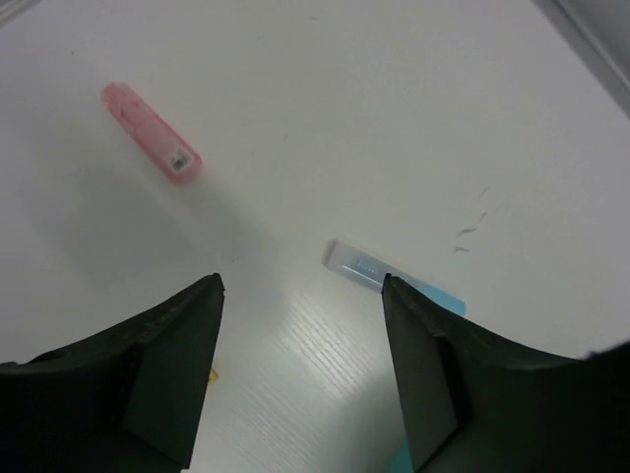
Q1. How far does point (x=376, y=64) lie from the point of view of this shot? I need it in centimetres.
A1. Approximately 32.5 cm.

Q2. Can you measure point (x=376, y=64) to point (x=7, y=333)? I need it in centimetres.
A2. Approximately 33.7 cm.

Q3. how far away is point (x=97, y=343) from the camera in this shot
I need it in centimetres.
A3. Approximately 8.3 cm.

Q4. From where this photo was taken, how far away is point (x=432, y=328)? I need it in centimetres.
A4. Approximately 9.2 cm.

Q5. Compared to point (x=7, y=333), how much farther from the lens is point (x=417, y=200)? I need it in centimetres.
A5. Approximately 7.2 cm.

